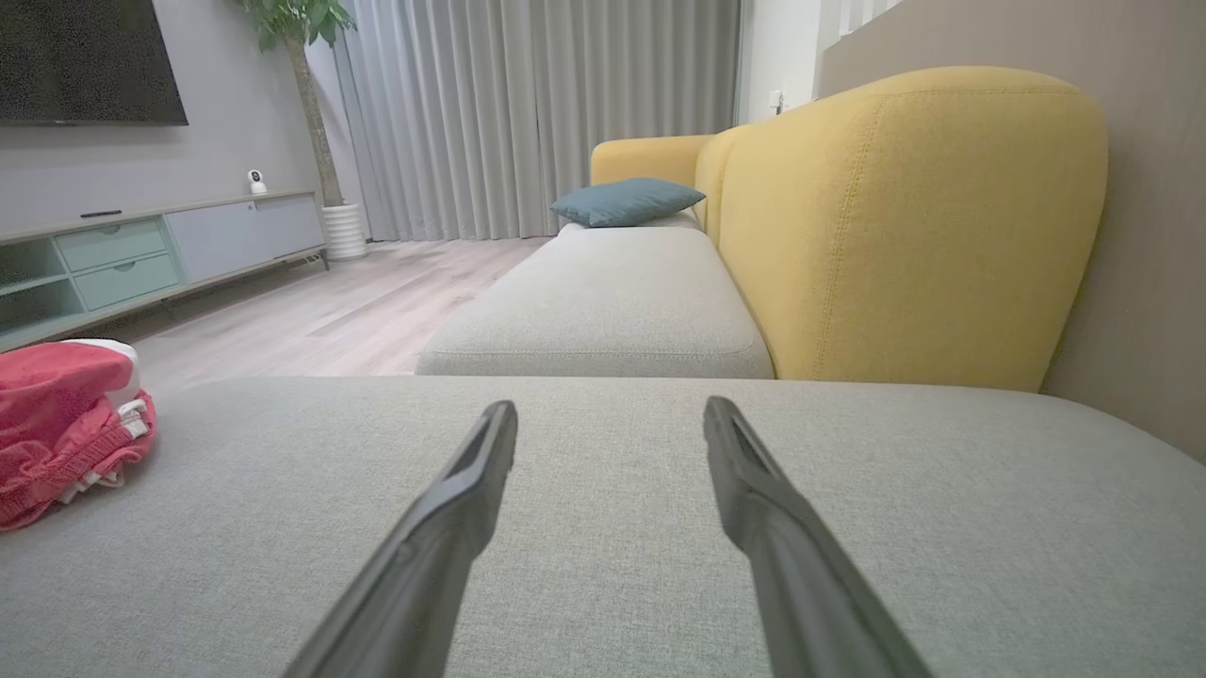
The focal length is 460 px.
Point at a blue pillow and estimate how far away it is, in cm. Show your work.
Pixel: (622, 203)
Edges: (561, 215), (695, 190)
Apparent span = √((695 − 561)² + (215 − 190)²) = 136 px
Actual span ≈ 52.9 cm
Depth = focal length × actual span / apparent span = 460 × 52.9 / 136 = 178.9 cm
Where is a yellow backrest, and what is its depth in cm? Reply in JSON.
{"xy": [915, 191], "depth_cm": 48.7}
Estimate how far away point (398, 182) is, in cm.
376.8
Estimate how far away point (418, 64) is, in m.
3.38
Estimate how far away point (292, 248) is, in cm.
268.4
